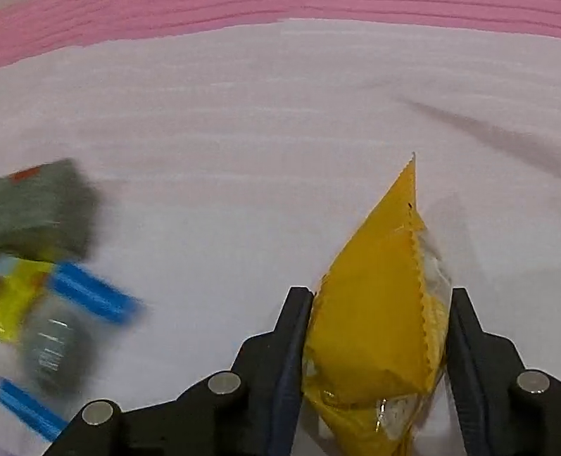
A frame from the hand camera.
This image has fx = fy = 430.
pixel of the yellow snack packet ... (x=373, y=331)
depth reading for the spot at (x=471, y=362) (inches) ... 3
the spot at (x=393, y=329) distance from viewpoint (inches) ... 4
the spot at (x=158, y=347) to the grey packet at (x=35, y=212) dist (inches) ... 3
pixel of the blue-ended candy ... (x=60, y=345)
